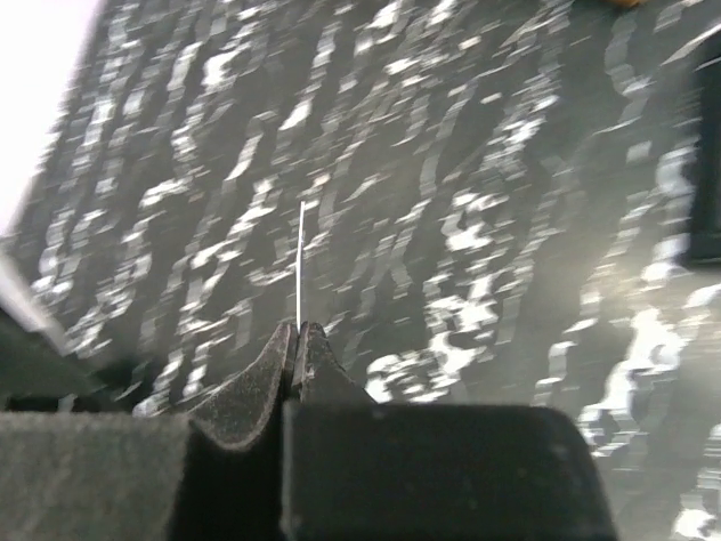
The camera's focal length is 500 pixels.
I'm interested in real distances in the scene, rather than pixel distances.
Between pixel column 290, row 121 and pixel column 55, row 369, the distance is 27.7 cm.
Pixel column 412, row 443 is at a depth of 3.3 cm.
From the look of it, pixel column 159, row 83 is 53.6 cm from the camera.
